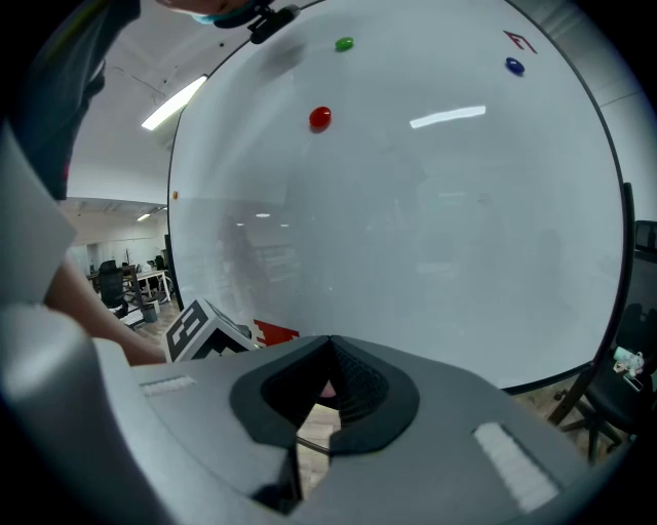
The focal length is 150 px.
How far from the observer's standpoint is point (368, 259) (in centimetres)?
16.9

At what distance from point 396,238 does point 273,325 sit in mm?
239

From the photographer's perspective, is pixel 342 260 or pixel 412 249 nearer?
pixel 412 249

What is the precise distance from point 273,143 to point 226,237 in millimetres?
191

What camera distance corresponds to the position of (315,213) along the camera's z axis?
0.605 ft

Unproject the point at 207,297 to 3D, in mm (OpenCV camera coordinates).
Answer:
(-332, 101, 353)

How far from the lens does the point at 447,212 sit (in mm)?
128

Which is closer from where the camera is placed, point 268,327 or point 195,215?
point 268,327

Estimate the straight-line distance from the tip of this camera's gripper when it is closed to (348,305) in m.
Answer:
0.09

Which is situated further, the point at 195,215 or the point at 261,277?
the point at 195,215

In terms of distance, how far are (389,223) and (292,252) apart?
0.13m

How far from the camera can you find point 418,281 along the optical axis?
0.496 ft

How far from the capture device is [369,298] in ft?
0.58

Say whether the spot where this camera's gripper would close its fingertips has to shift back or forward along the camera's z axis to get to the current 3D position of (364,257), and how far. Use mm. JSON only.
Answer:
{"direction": "forward", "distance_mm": 64}

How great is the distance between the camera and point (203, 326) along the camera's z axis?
9.7cm

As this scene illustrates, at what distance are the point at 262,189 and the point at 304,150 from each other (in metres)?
0.09

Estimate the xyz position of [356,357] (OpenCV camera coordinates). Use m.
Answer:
(0.014, 0.051, 0.074)

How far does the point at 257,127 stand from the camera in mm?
199

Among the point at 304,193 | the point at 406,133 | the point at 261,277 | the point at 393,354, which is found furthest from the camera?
the point at 261,277

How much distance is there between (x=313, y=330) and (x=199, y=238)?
358 millimetres

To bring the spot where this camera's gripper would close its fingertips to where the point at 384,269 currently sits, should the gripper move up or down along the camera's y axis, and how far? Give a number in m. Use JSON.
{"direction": "up", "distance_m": 0.044}

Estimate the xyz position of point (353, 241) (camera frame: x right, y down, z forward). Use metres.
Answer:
(0.027, -0.022, 0.172)

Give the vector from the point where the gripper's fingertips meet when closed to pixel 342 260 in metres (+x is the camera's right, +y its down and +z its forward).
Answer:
(0.022, -0.053, 0.075)

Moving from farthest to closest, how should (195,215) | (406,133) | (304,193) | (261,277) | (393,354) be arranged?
(195,215)
(261,277)
(304,193)
(406,133)
(393,354)

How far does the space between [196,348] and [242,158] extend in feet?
0.93

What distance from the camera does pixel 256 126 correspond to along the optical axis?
19.9 centimetres

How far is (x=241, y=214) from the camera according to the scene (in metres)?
0.24
